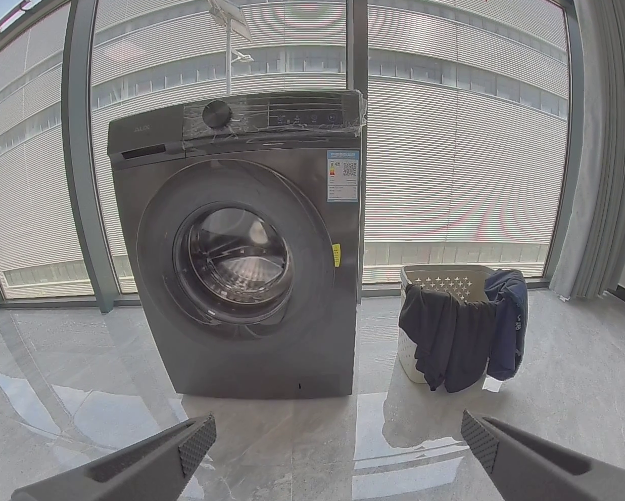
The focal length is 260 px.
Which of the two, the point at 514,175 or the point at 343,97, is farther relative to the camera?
the point at 514,175

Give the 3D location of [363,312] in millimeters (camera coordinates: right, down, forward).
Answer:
(255, 312, 1276)

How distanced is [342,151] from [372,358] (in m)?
0.760

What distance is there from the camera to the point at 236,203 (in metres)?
0.559

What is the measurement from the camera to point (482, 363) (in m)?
0.685

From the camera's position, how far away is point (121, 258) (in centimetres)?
142.9

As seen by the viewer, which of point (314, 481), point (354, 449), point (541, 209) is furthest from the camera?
point (541, 209)

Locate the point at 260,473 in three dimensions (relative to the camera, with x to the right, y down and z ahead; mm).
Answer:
(-142, 551, 514)

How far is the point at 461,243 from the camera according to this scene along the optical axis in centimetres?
145.8

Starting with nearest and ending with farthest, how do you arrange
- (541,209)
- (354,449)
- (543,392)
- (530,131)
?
1. (354,449)
2. (543,392)
3. (530,131)
4. (541,209)

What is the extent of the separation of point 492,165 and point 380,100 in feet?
2.464

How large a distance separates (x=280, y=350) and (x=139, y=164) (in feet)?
1.898

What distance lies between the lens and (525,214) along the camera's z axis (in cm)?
140.4

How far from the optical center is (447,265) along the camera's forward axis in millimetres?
904

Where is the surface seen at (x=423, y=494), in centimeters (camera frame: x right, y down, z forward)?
(25.5, 56.4, 42.3)

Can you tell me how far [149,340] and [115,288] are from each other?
61.3 centimetres

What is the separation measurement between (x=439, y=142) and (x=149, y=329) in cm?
178.8

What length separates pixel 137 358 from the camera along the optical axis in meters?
0.959

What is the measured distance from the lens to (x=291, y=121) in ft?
1.691

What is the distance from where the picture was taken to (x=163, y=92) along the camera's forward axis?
1.161 meters

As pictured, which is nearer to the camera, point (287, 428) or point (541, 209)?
point (287, 428)

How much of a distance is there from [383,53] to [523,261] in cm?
157.3

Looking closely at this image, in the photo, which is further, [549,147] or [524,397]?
[549,147]
